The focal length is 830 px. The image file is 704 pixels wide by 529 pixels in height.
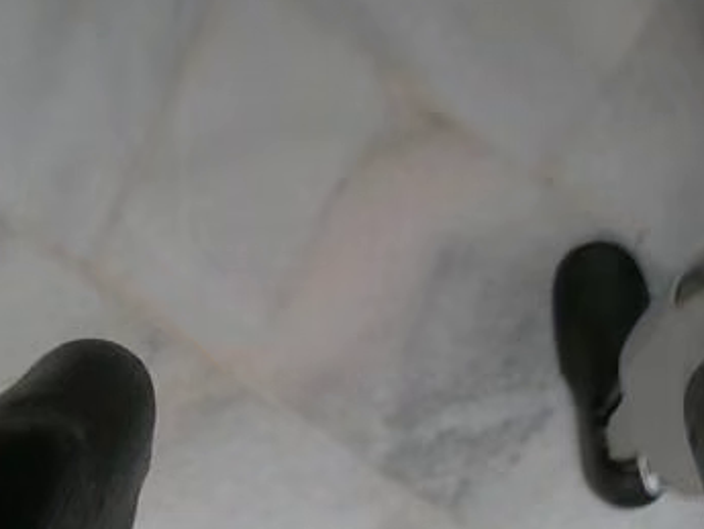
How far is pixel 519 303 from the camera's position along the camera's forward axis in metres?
0.59

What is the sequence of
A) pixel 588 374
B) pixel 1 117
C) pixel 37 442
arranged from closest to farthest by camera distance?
pixel 37 442, pixel 588 374, pixel 1 117

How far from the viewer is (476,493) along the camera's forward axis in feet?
1.94

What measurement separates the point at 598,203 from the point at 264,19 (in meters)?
0.27

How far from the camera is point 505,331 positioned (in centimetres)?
58.9

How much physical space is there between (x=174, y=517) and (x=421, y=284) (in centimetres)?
25.6

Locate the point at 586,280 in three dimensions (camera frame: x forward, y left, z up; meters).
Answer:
(0.566, -0.160, -0.012)

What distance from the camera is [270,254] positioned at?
60.5 centimetres

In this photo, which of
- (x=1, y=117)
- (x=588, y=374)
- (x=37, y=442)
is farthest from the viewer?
(x=1, y=117)

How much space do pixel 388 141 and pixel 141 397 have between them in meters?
0.51

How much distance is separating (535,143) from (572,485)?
0.800 feet

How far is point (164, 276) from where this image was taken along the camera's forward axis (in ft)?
2.01

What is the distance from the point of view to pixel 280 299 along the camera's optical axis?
1.984ft

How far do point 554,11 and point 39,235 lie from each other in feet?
1.32

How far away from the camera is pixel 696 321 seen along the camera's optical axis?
0.28 metres

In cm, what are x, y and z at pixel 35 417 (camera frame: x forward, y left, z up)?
(7.9, 3.0, -1.5)

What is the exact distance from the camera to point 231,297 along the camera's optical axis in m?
0.61

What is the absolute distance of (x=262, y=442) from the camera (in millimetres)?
608

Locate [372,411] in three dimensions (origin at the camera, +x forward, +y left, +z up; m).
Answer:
(0.600, -0.015, -0.108)

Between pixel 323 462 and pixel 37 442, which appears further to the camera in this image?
pixel 323 462

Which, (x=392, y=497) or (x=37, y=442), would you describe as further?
(x=392, y=497)

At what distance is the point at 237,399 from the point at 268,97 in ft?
0.72

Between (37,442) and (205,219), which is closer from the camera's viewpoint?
(37,442)
